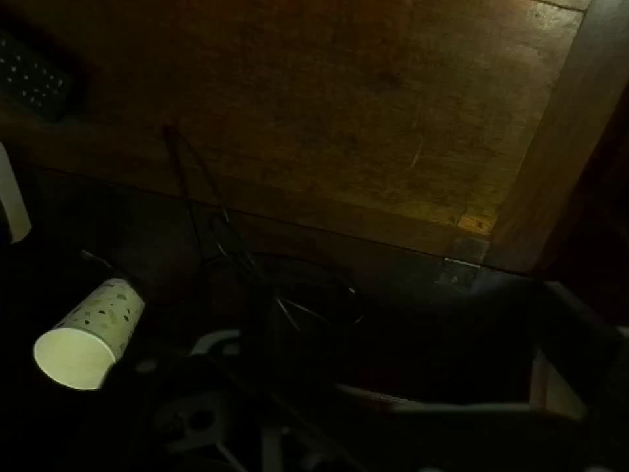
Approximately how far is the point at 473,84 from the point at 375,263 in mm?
214

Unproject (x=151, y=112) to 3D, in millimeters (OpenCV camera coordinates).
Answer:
(-164, -124, 486)

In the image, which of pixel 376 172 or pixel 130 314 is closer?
pixel 376 172

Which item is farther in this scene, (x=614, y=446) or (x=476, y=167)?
(x=476, y=167)

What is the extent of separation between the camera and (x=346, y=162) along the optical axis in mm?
491

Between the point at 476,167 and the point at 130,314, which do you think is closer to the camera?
the point at 476,167

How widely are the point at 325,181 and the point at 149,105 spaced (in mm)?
191

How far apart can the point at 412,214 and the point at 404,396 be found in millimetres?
275

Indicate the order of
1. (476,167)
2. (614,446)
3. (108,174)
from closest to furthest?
(614,446)
(476,167)
(108,174)

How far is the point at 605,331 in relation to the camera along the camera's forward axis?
125 millimetres

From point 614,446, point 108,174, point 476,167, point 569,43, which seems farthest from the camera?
point 108,174

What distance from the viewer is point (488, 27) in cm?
42.0

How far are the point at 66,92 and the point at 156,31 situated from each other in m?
0.105

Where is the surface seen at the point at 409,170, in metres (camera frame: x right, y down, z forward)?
(0.097, -0.067, 0.490)

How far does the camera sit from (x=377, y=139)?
0.477m

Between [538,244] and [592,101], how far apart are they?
15.3 cm

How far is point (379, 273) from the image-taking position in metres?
0.553

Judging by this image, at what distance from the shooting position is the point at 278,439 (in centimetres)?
9.5

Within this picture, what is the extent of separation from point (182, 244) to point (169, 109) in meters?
0.157

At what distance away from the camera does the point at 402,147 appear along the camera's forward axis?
47.9cm

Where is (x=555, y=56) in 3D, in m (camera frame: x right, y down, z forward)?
(0.213, -0.159, 0.426)

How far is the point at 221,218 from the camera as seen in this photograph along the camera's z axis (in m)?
0.537

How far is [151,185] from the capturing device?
52.6 cm
